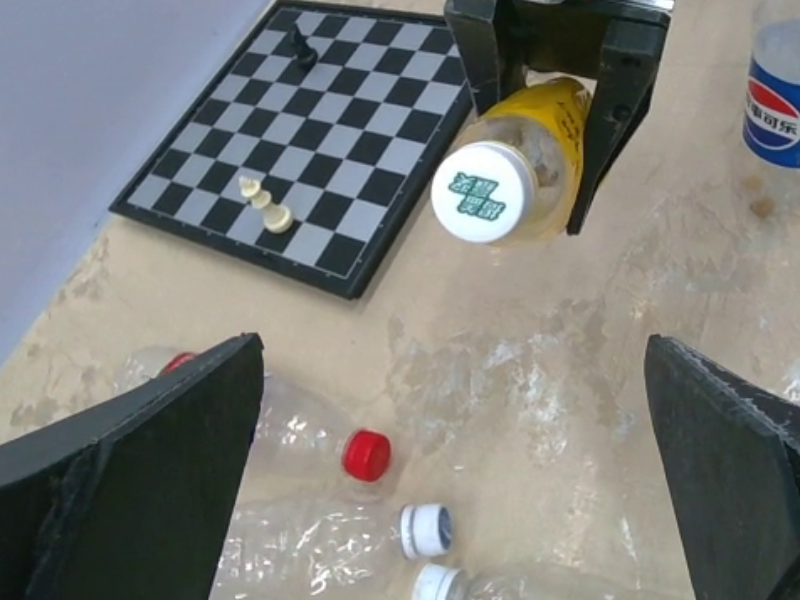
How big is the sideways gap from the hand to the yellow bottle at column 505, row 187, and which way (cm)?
right by 1.4 centimeters
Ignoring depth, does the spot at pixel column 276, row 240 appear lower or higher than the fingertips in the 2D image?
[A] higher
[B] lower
A
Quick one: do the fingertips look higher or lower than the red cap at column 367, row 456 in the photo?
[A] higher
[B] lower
A
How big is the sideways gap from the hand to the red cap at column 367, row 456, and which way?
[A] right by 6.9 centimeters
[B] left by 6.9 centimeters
B
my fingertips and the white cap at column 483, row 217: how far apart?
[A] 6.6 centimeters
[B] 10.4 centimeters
A
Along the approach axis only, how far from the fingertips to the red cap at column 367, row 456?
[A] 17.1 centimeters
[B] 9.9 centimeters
B
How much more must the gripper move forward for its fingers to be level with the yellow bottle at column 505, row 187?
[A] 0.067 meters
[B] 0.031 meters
A
